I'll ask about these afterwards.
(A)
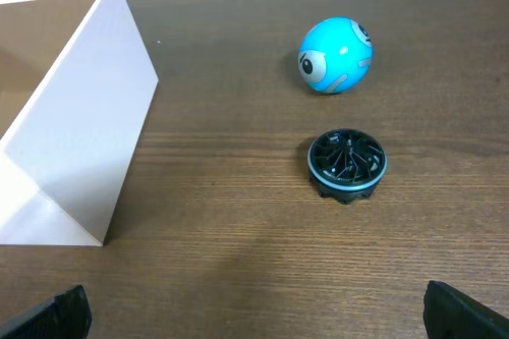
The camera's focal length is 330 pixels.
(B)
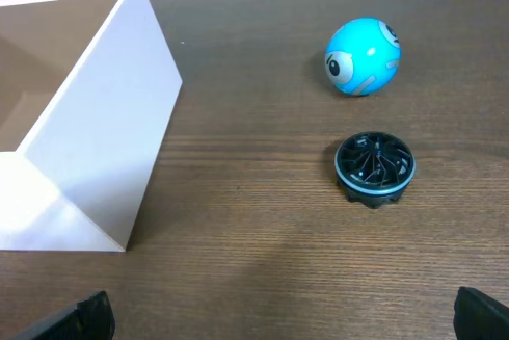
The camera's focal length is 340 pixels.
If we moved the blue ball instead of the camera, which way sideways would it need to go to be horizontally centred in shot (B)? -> Left.
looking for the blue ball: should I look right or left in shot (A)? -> Right.
